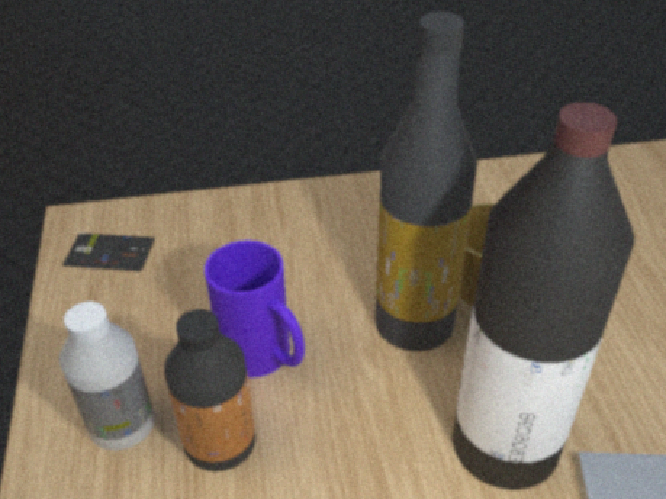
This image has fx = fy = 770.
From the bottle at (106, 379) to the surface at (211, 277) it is 0.13m.
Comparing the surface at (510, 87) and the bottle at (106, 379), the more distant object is the surface at (510, 87).
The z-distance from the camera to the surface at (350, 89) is 2.76m.
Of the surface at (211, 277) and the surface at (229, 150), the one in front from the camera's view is the surface at (211, 277).
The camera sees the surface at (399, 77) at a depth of 2.82m.
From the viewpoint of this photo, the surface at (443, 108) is 0.56m away.
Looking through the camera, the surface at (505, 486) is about 0.60m away.
